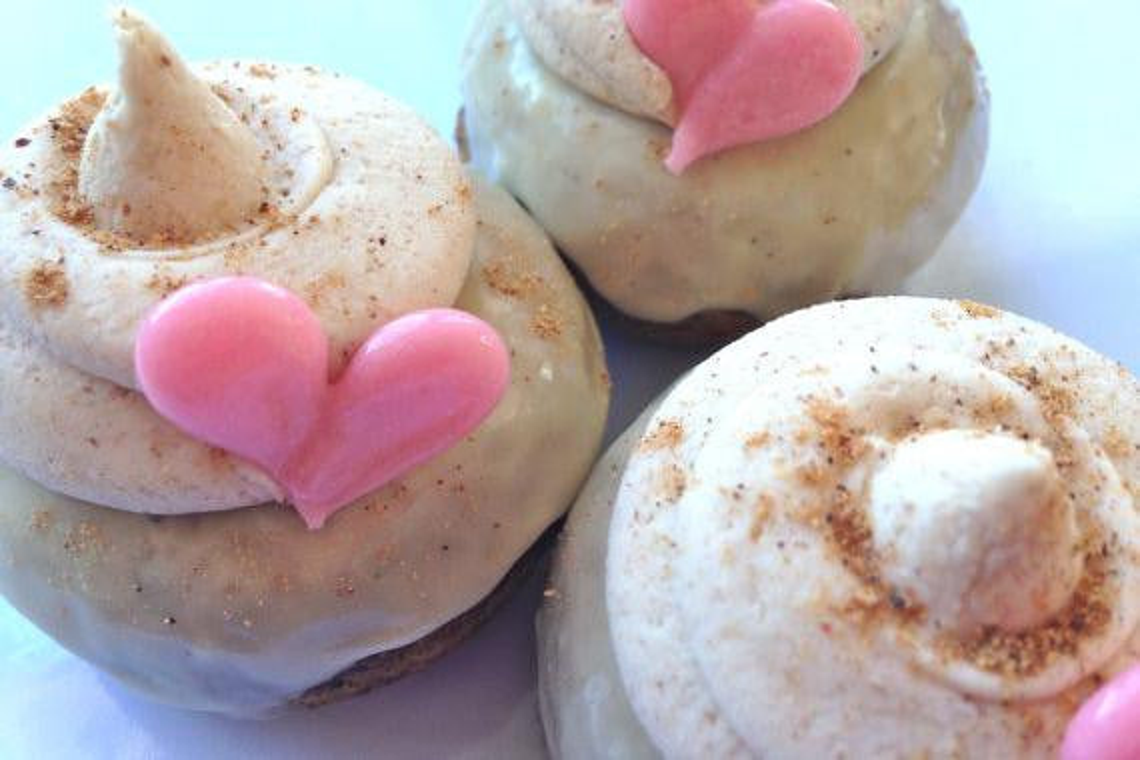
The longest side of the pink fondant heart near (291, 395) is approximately 30 millimeters.
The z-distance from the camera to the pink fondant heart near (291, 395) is 153 millimeters.
